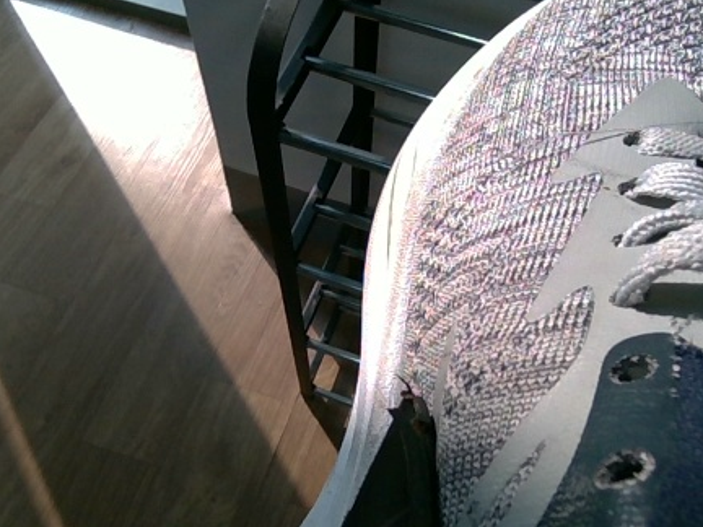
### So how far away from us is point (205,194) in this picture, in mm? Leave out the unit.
912

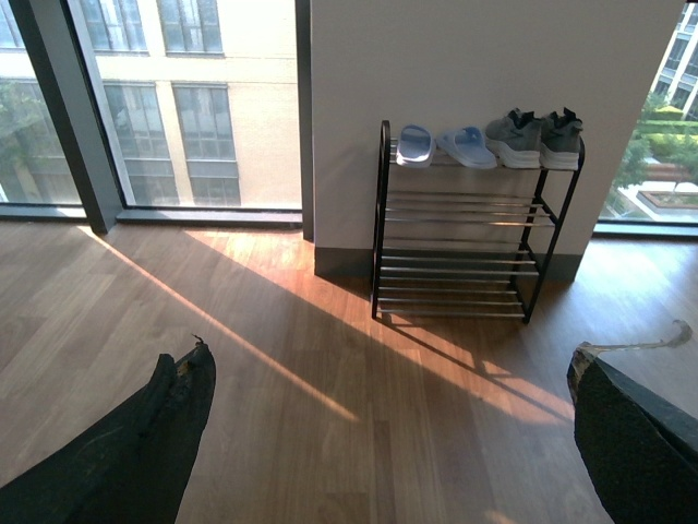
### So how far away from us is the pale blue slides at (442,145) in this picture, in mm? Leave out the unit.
1067

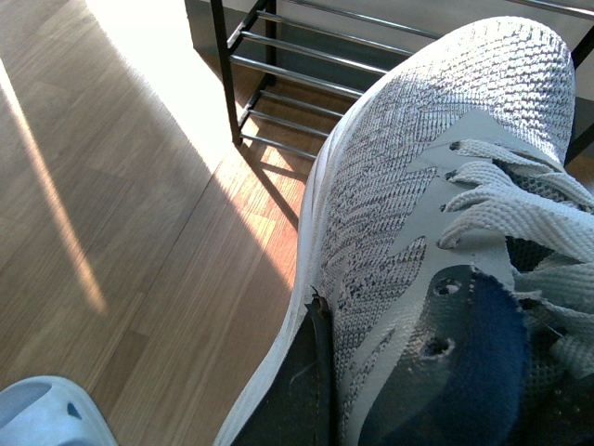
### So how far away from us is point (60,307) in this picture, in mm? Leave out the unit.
542

